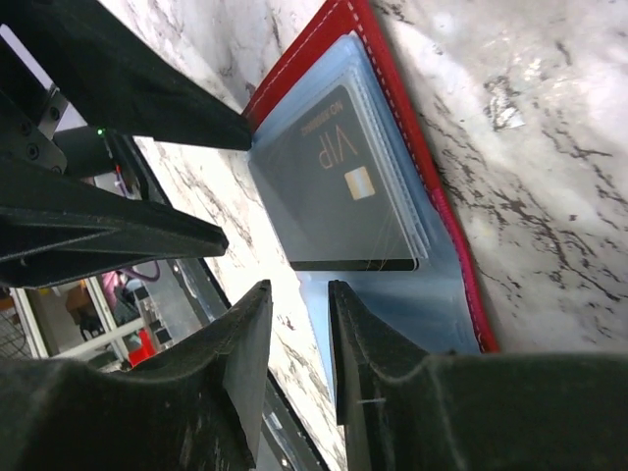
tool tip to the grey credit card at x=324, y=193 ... 3.8 cm
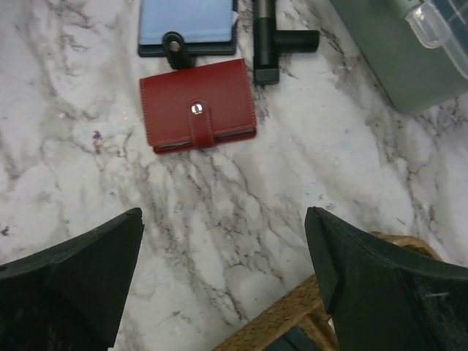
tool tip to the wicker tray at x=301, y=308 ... 10.9 cm
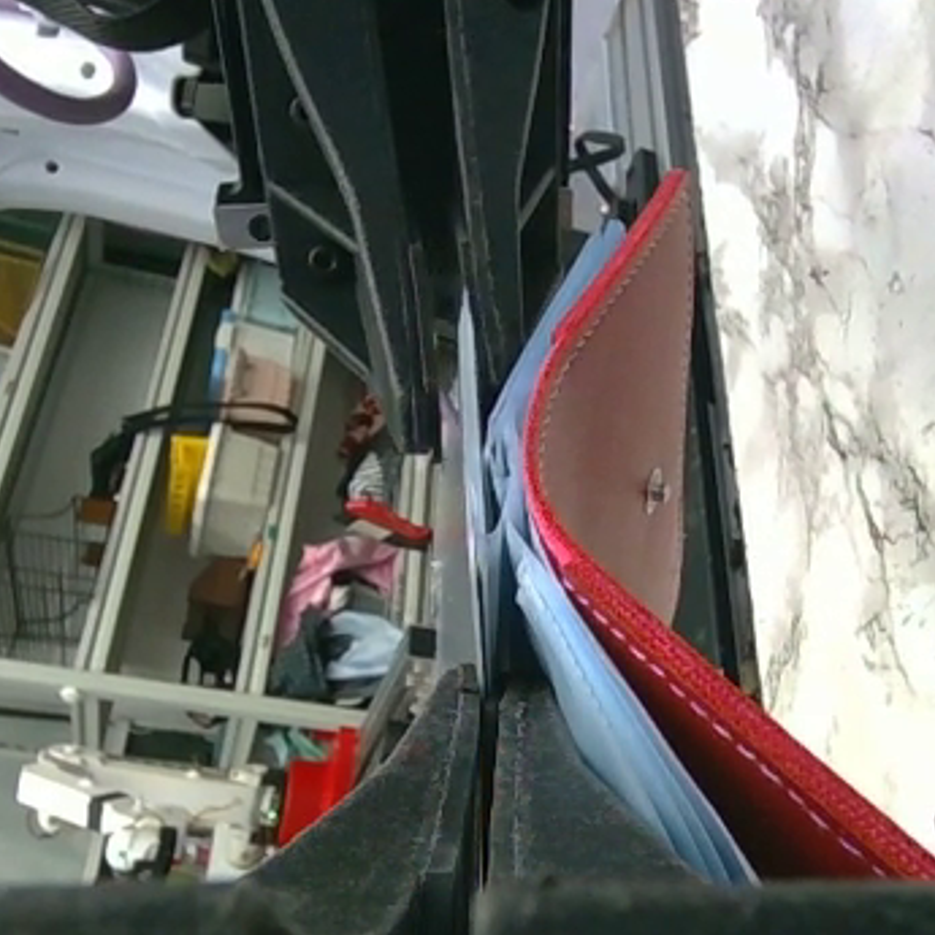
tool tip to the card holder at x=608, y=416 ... 4.2 cm
